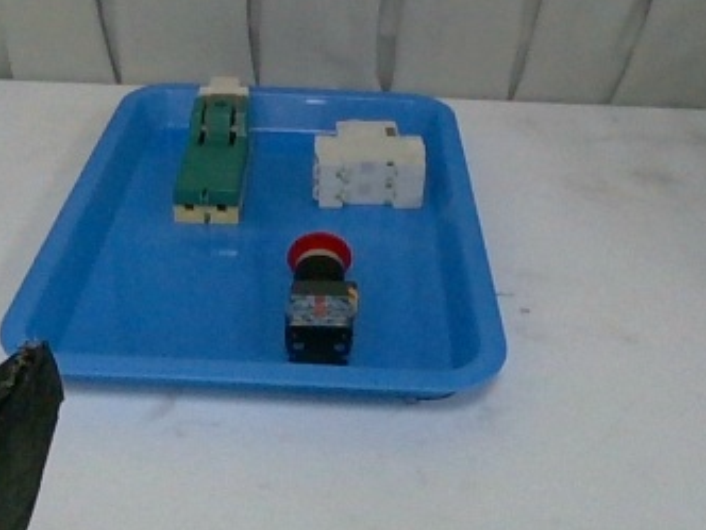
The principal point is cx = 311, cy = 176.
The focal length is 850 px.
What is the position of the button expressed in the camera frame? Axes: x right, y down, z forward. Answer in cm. (0.7, 6.2, 46.5)
